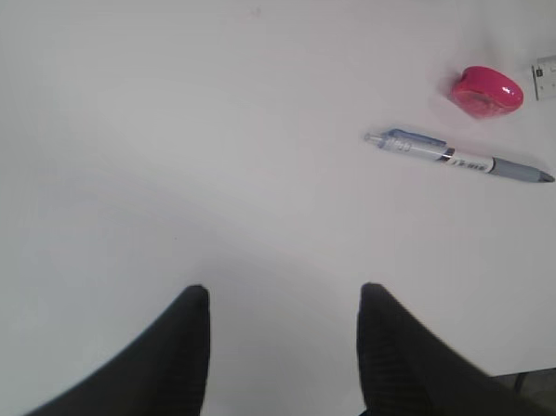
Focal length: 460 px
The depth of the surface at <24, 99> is 0.267 meters.
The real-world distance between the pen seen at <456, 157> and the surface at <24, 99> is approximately 0.277 meters.
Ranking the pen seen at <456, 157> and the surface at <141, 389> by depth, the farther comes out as the pen seen at <456, 157>.
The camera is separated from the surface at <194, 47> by 0.284 meters.
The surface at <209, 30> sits 0.285 meters from the camera.
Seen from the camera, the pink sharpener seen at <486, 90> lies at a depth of 0.295 meters.
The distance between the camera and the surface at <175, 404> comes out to 0.087 meters.
